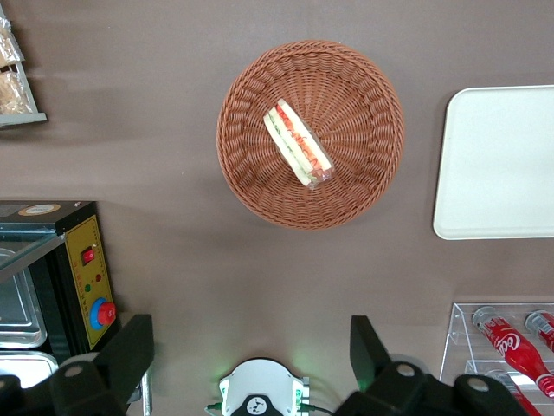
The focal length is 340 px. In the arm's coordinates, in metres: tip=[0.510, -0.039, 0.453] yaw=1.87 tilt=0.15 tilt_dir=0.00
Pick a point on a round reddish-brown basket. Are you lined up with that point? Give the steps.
Round reddish-brown basket: at (251, 183)
Going straight down, the gripper lands at: (281, 166)
Error right in the image ≈ -0.052 m
Error up in the image ≈ -0.027 m
Image right, in the arm's axes = (cos(yaw), sin(yaw)) = (cos(1.87), sin(1.87)) = (-0.295, 0.956)
Image up, in the arm's axes = (-sin(yaw), cos(yaw)) = (-0.956, -0.295)
Move = error right × image right + error up × image up = -0.052 × (-0.295, 0.956) + (-0.027) × (-0.956, -0.295) = (0.041, -0.042) m
Target = tip + move = (0.510, -0.039) + (0.041, -0.042) = (0.551, -0.081) m
Length of the move = √(0.041² + (-0.042)²) = 0.059 m
Lined up (within 0.02 m)? 0.059 ≥ 0.02, so no
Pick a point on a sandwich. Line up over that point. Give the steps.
Sandwich: at (297, 142)
Going straight down, the gripper lands at: (281, 166)
Error right in the image ≈ 0.025 m
Error up in the image ≈ 0.049 m
Image right, in the arm's axes = (cos(yaw), sin(yaw)) = (cos(1.87), sin(1.87)) = (-0.295, 0.956)
Image up, in the arm's axes = (-sin(yaw), cos(yaw)) = (-0.956, -0.295)
Move = error right × image right + error up × image up = 0.025 × (-0.295, 0.956) + 0.049 × (-0.956, -0.295) = (-0.054, 0.009) m
Target = tip + move = (0.510, -0.039) + (-0.054, 0.009) = (0.456, -0.030) m
Length of the move = √((-0.054)² + 0.009²) = 0.055 m
Lined up before moving (within 0.02 m)? 0.055 ≥ 0.02, so no
